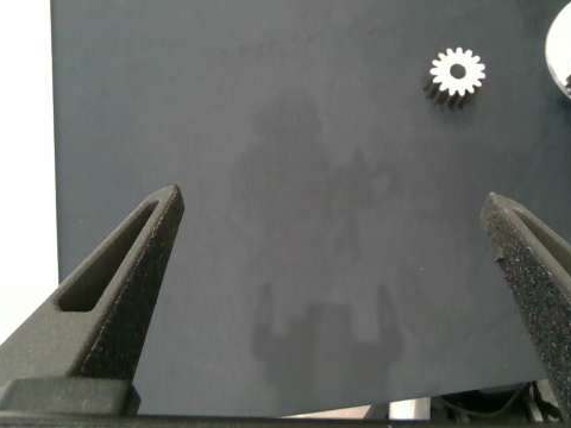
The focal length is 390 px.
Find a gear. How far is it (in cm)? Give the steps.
Position in the image: (456, 76)
Endpoints: (433, 60), (473, 94)
Size in pixels = sqrt((473 - 433)^2 + (94 - 60)^2) = 52 px
Real size ≈ 5.0 cm
Depth = focal length * real size / size in pixels = 390 * 5.0 / 52 = 37.5 cm
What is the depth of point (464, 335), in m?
0.349
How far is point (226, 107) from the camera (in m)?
0.403
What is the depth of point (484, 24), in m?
0.405
